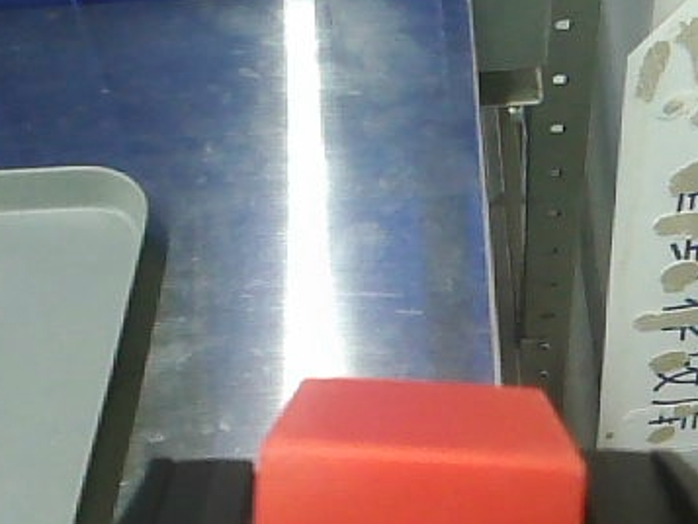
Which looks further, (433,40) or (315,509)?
(433,40)

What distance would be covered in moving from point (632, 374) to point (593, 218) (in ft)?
0.67

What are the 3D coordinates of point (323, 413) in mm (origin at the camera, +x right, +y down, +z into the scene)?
(-3, 16, 104)

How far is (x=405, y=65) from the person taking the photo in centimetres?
46.1

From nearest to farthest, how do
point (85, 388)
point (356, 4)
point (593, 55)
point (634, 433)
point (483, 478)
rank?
point (483, 478), point (85, 388), point (356, 4), point (593, 55), point (634, 433)

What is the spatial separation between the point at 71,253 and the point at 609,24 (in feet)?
1.90

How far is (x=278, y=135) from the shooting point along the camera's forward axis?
44.1cm

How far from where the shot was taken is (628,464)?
0.10 m

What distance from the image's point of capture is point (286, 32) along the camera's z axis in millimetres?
490

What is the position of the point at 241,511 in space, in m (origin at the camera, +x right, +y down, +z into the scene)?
(-0.011, 0.025, 0.099)

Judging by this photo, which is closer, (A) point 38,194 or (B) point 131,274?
(B) point 131,274

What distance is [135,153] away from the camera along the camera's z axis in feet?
1.46

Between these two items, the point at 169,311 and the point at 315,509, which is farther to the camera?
the point at 169,311

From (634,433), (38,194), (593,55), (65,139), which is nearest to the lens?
(38,194)

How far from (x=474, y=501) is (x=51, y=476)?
277 mm

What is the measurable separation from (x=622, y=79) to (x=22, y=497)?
2.020 feet

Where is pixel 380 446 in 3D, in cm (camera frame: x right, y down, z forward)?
(0.3, 1.8, 9.3)

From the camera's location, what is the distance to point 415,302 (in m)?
0.37

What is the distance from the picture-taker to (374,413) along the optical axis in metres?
0.10

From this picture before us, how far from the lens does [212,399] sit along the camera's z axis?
0.35m

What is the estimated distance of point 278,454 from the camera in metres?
0.09

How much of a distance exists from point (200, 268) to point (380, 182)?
84 mm

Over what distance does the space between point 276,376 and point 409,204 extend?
0.10 metres
